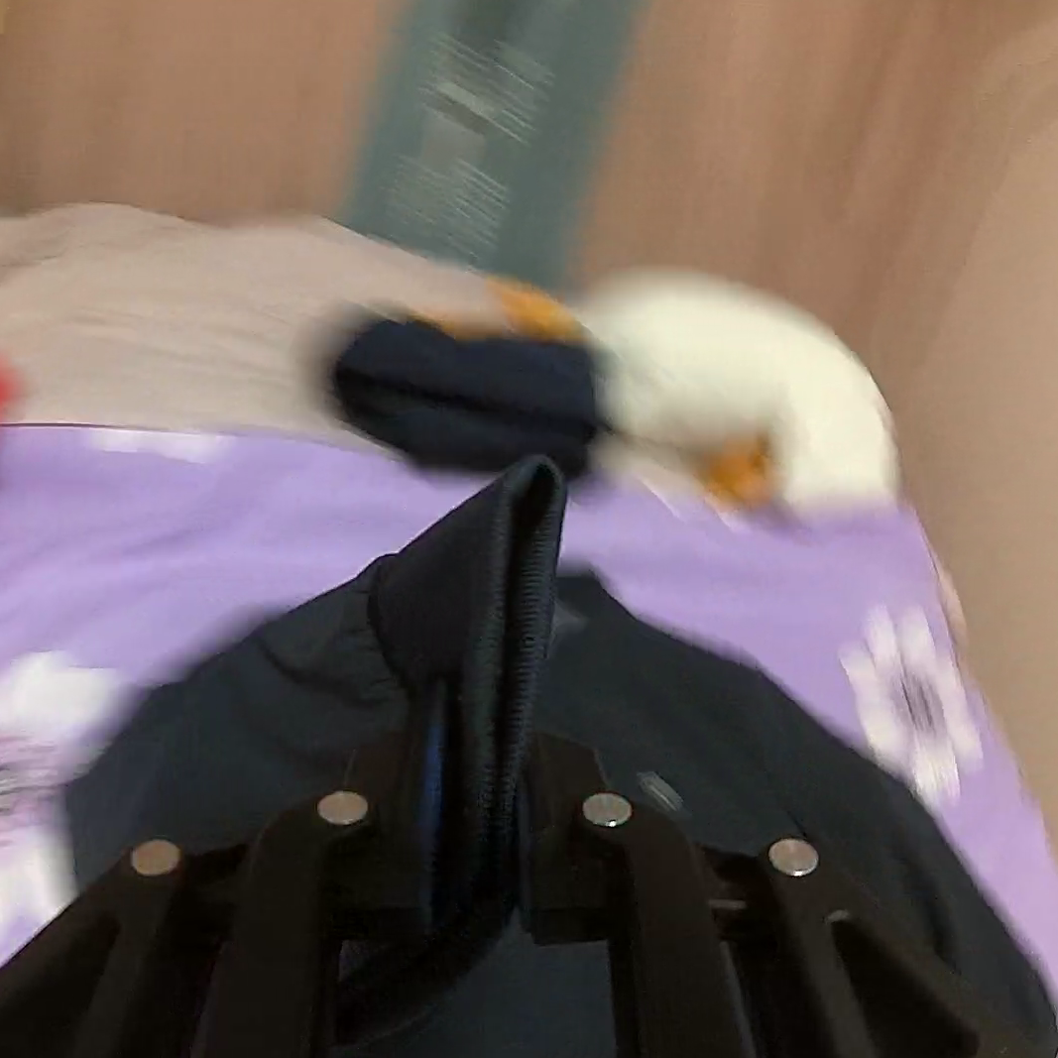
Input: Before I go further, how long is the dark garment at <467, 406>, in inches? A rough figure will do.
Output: 11 in
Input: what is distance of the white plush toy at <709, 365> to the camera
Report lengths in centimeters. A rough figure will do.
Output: 66 cm
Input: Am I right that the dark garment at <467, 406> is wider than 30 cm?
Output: No
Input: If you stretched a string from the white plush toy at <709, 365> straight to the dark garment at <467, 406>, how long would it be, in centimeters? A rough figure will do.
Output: 31 cm
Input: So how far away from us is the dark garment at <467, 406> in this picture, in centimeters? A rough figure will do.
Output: 56 cm
